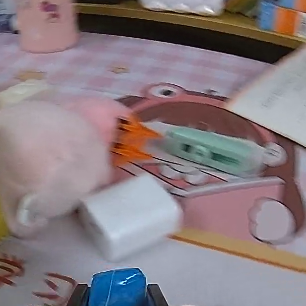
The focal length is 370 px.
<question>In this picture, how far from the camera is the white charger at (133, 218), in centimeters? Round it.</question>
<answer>About 22 cm</answer>
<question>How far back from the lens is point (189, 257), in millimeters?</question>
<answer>About 231 mm</answer>
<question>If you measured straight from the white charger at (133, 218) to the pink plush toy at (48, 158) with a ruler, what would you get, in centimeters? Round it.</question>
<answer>About 6 cm</answer>
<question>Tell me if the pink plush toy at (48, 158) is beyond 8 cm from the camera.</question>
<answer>Yes</answer>
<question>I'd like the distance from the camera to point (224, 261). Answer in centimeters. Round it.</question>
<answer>About 23 cm</answer>
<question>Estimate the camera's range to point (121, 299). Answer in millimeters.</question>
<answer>About 115 mm</answer>
